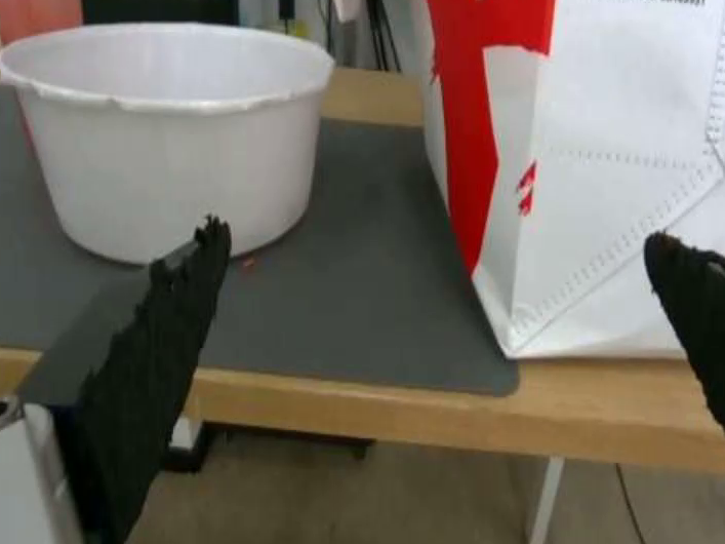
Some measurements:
[request] In this picture, how far from the camera is the white bowl at column 166, row 132? Use a full sentence.
[reply] The distance from the camera to the white bowl at column 166, row 132 is 29.0 centimetres.
[request] What depth does the camera see the red-and-white takeout bag at column 662, row 96 at? Use a full sentence.
[reply] The camera is separated from the red-and-white takeout bag at column 662, row 96 by 23.2 centimetres.
[request] Along the camera's viewing axis, how much farther is the surface at column 273, row 183 than the surface at column 530, row 314? Use a full sentence.
[reply] Taking the surface at column 530, row 314 as the reference, the surface at column 273, row 183 is farther away by 7.7 centimetres.
